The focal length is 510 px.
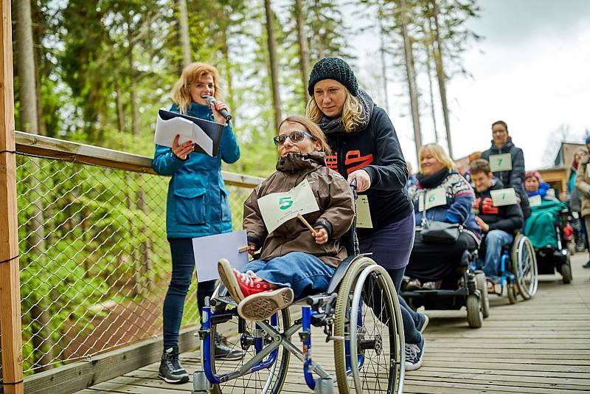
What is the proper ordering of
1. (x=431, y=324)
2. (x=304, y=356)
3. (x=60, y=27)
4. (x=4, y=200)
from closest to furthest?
(x=304, y=356) < (x=4, y=200) < (x=431, y=324) < (x=60, y=27)

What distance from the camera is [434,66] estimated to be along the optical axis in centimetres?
1327

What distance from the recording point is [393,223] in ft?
7.38

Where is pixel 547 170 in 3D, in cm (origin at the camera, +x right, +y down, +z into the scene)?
(676, -70, 1363)

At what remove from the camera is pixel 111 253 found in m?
6.62

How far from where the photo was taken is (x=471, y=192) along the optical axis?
3646 mm

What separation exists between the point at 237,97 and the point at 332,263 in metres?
13.1

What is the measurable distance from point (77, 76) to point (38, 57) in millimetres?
1074

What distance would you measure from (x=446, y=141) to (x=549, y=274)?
7.52 metres

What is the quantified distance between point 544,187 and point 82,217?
5.75 meters

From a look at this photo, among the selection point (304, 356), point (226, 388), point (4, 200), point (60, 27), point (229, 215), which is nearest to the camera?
point (304, 356)

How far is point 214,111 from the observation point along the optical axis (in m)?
2.56

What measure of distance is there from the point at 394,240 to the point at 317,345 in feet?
4.12

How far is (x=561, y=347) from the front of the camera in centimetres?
270

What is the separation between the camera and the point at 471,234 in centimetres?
349

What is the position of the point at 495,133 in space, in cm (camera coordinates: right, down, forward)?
(206, -66, 523)

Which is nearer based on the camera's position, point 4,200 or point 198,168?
point 4,200

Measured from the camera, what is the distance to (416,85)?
14359mm

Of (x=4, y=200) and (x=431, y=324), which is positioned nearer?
(x=4, y=200)

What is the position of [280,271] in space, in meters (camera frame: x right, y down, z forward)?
(-0.05, 0.23, 1.60)

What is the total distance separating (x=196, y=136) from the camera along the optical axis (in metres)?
2.40

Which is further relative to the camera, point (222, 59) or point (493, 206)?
point (222, 59)

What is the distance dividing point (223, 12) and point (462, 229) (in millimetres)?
7294
